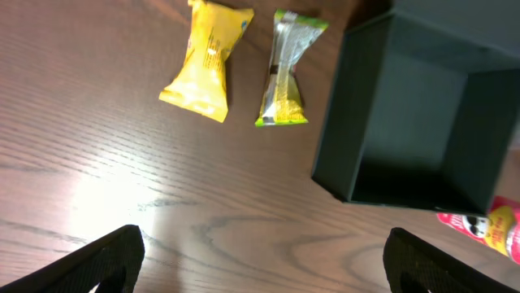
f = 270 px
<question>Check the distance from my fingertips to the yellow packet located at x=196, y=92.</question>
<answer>0.188 meters, roughly.</answer>
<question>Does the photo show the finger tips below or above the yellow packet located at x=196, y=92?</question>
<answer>The finger tips appear below the yellow packet located at x=196, y=92 in the photo.</answer>
